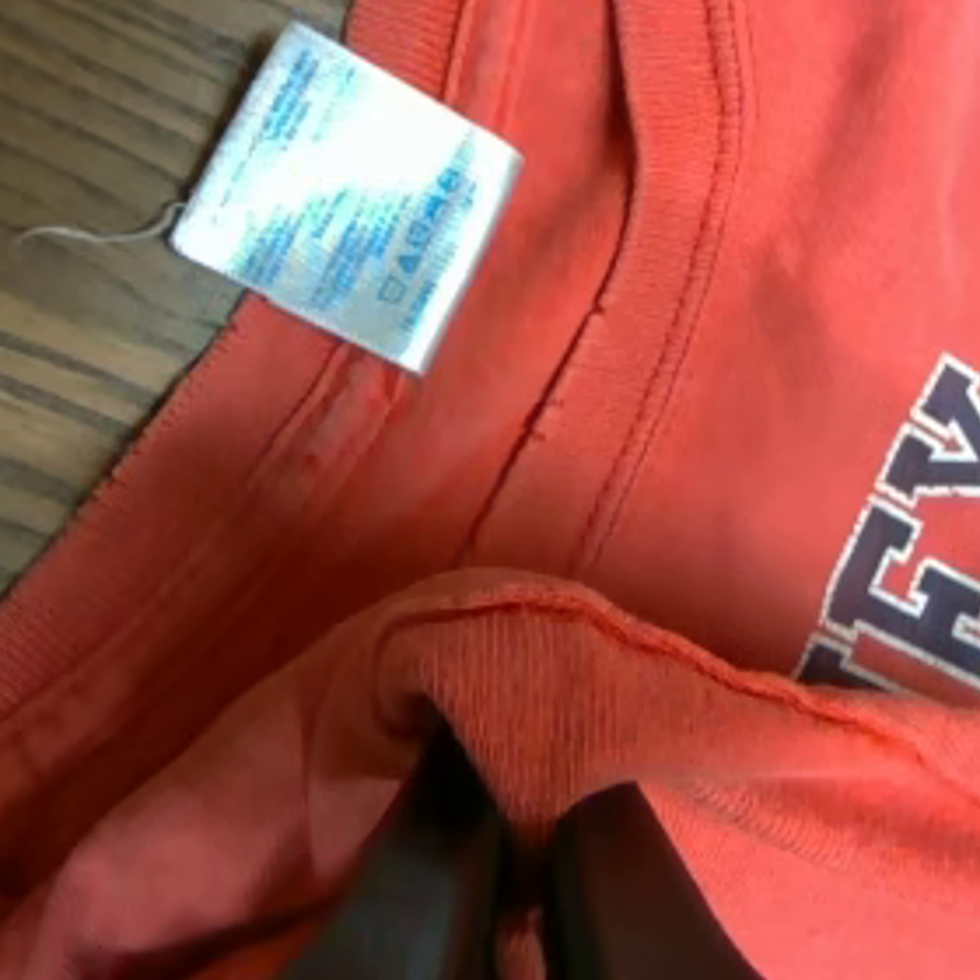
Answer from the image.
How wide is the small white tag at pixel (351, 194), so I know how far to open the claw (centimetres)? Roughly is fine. Roughly 4 centimetres.
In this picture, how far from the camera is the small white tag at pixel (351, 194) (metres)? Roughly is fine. Approximately 0.15 metres.
